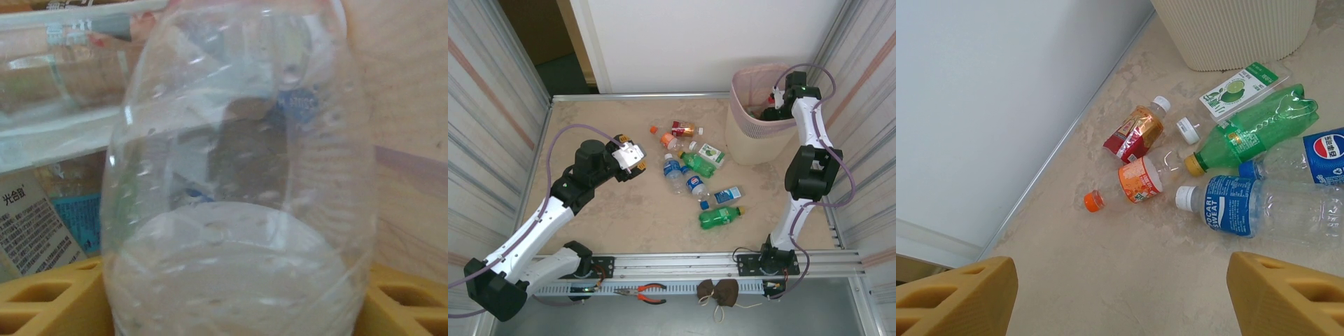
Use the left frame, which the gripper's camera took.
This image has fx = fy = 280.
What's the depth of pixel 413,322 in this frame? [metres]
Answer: Approx. 0.055 metres
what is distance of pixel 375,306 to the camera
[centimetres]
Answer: Approx. 6.3 centimetres
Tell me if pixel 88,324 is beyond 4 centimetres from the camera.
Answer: Yes
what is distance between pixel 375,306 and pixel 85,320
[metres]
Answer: Approx. 0.070 metres
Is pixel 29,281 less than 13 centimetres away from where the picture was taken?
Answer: Yes
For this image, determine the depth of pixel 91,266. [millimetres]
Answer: Approx. 81 millimetres
